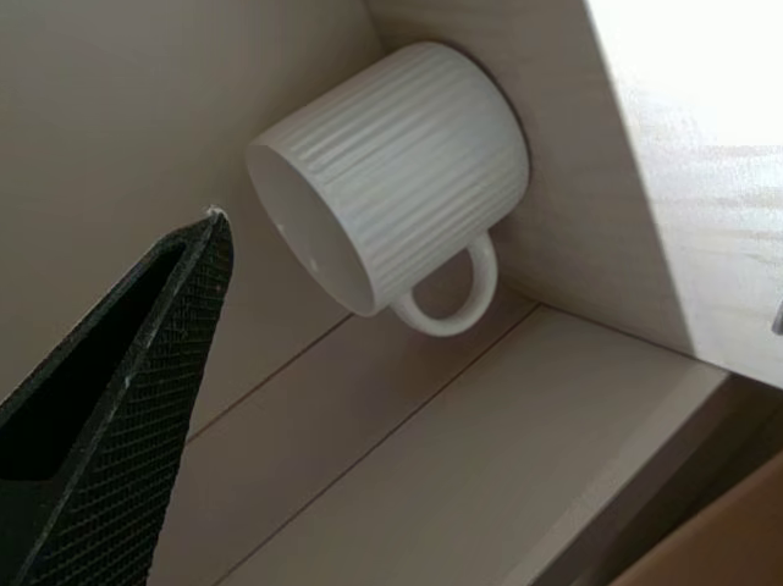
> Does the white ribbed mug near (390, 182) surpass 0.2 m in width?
Nope
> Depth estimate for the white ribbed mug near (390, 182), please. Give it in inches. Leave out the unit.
12.6
